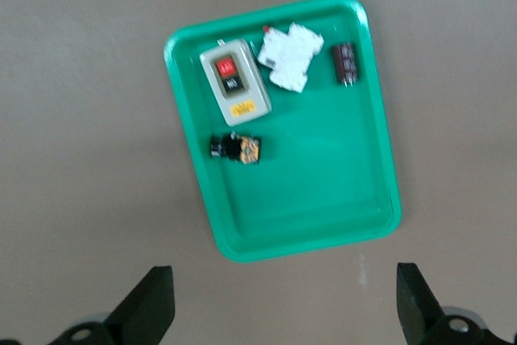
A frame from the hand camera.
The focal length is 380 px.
Input: What depth would a depth sensor at the camera report for the green tray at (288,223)? No need to be exact.
Output: 55 cm
Input: Follow the gripper's pointing line: does it get within 5 cm of the green tray?
Output: no
